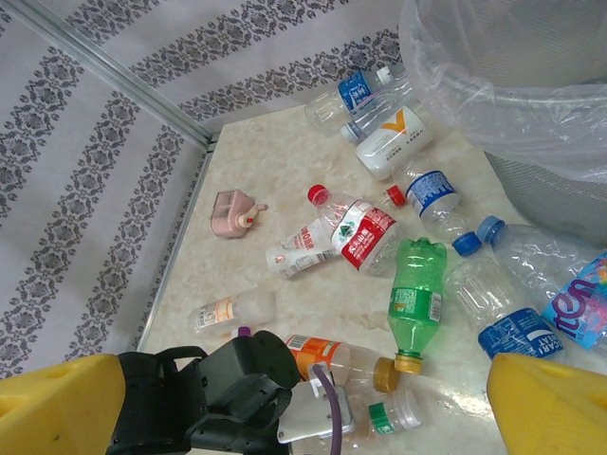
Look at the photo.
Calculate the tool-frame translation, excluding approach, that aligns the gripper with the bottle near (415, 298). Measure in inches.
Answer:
To line the gripper up with the bottle near (415, 298) in its own frame, it should move 5in to the right and 7in down.
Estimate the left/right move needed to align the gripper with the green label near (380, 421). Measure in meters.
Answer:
The lateral shift required before the jaws line up with the green label near (380, 421) is 0.09m to the right.
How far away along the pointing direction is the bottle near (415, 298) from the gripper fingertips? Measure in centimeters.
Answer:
Only counting the approach direction, the bottle near (415, 298) is forward of the fingertip plane by 29cm.
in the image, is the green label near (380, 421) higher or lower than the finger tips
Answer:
In the image, the green label near (380, 421) appears lower than the finger tips.
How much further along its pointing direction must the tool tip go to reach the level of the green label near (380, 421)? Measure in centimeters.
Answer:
The remaining forward travel before the fingers are even with the green label near (380, 421) is 21cm.
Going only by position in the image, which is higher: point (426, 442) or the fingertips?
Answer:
The fingertips are higher in the image.
